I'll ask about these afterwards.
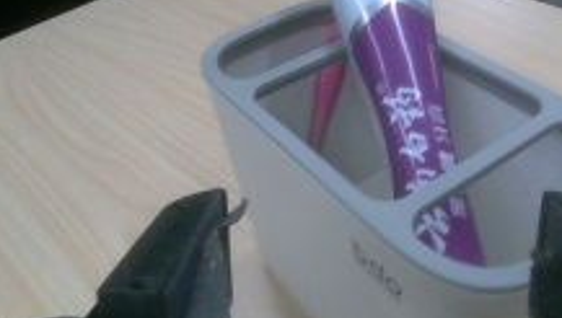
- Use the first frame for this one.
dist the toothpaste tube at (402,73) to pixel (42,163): 261 mm
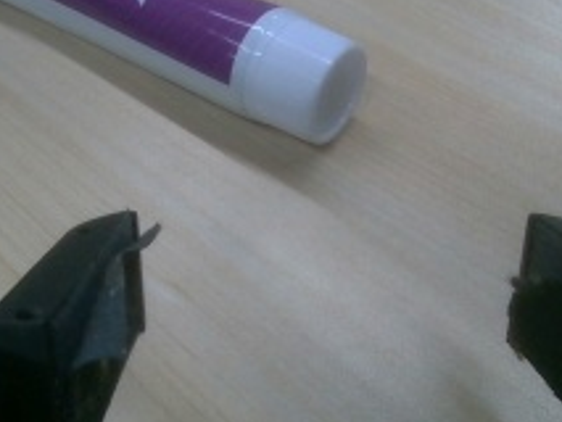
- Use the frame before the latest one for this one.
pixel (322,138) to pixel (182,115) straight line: 184 mm
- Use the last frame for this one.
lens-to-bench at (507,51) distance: 171 mm
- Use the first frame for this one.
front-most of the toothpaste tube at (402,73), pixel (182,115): the toothpaste tube at (402,73)
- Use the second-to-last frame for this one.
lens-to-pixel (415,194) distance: 150 mm
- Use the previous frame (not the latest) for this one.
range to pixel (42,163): 363 mm
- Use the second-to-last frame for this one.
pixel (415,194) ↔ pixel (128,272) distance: 96 mm
